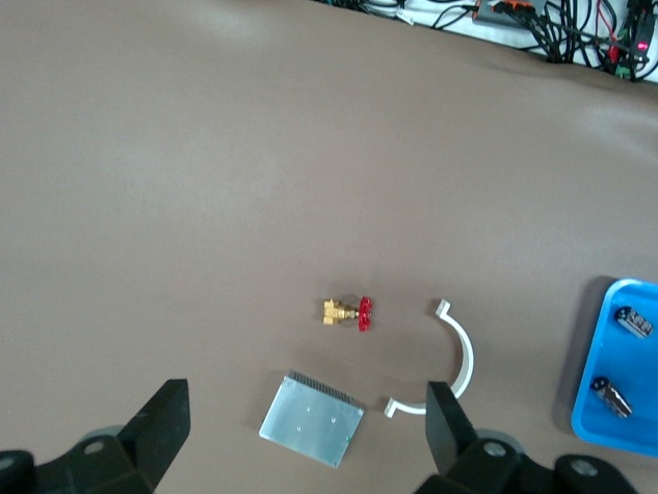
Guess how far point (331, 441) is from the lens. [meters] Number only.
0.597

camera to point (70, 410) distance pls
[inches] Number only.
24.6

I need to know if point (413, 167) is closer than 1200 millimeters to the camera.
Yes

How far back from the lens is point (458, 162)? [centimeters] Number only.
62.7

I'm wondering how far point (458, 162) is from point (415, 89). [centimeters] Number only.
13.1

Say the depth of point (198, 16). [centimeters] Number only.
60.9

